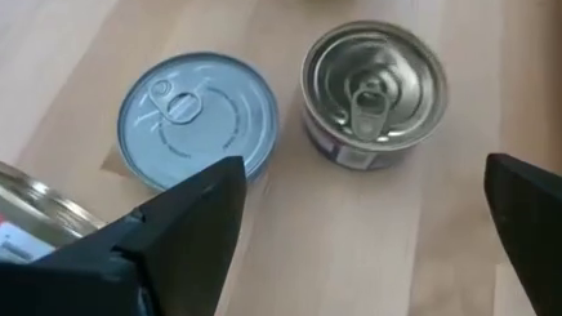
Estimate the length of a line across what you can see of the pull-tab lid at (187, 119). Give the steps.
Real span ≈ 8.5 cm
Edges: (118, 127), (277, 110)
Apparent span = sqrt((277 - 118)^2 + (127 - 110)^2) = 160 px
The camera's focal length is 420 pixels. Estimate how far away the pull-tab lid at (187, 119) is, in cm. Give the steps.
Depth = focal length * real span / apparent span = 420 * 8.5 / 160 = 22.3 cm
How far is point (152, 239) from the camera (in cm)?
6.3
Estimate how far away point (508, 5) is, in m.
0.337
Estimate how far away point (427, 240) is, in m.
0.243
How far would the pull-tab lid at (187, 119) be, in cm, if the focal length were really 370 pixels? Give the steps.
Depth = focal length * real span / apparent span = 370 * 8.5 / 160 = 19.7 cm
